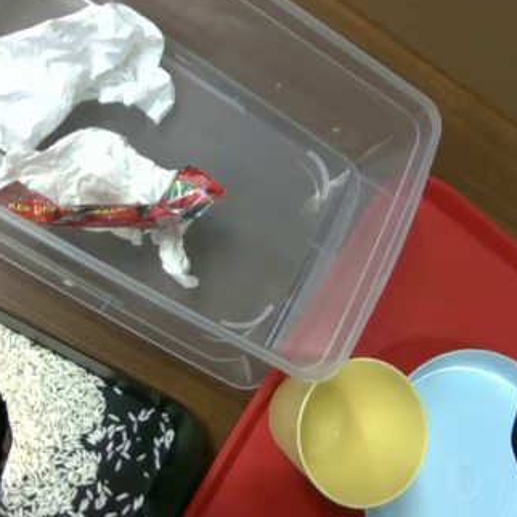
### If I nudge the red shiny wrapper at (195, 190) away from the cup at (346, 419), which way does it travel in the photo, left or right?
left

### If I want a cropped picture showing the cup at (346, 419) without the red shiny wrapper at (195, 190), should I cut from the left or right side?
left

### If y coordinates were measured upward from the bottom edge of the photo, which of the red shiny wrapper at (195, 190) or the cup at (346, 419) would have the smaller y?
the cup

